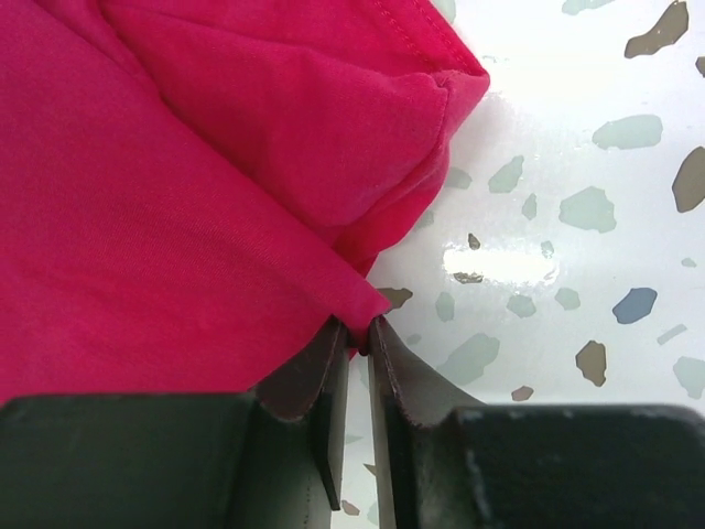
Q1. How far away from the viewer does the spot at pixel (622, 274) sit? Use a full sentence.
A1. The depth of the spot at pixel (622, 274) is 151 millimeters.

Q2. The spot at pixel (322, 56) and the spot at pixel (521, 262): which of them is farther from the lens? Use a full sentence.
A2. Comparing the spot at pixel (521, 262) and the spot at pixel (322, 56), the more distant object is the spot at pixel (521, 262).

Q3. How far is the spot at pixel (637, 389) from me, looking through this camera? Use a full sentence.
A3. The distance between the camera and the spot at pixel (637, 389) comes out to 164 millimeters.

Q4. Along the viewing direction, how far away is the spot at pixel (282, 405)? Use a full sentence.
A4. The distance between the lens and the spot at pixel (282, 405) is 72 millimeters.

